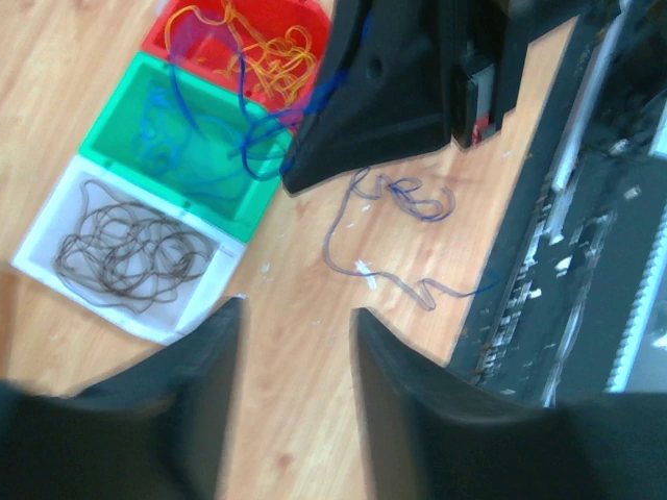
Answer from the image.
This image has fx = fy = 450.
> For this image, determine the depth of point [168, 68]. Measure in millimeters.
It's about 433mm away.
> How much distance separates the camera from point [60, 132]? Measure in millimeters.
Estimated at 499mm.
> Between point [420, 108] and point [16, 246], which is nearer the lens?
Point [420, 108], I think.
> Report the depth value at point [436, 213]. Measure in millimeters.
I'd say 494mm.
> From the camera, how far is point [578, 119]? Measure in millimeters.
I'd say 513mm.
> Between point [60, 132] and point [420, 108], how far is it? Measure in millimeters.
They're about 472mm apart.
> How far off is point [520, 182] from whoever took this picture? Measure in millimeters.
Roughly 504mm from the viewpoint.
